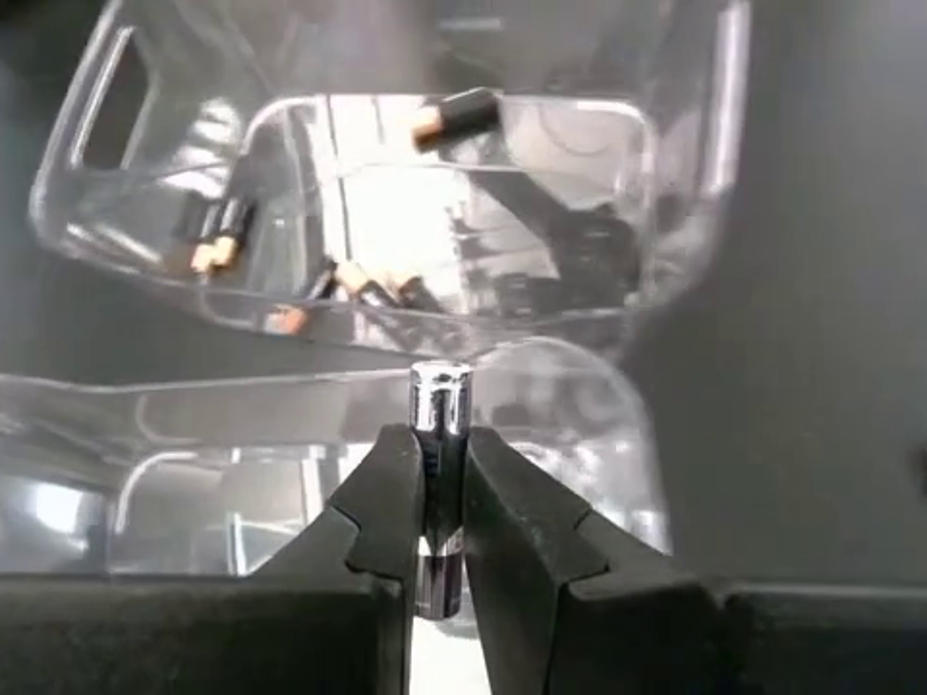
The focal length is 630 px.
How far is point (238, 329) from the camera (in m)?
0.341
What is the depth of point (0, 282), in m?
0.404
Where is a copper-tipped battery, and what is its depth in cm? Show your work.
Position in the image: (450, 118)
Edges: (412, 130), (499, 104)
Apparent size = √((499 − 412)² + (130 − 104)²) = 91 px
Physical size ≈ 4.9 cm
Depth = focal length × physical size / apparent size = 630 × 4.9 / 91 = 33.9 cm
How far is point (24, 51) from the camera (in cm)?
47.7
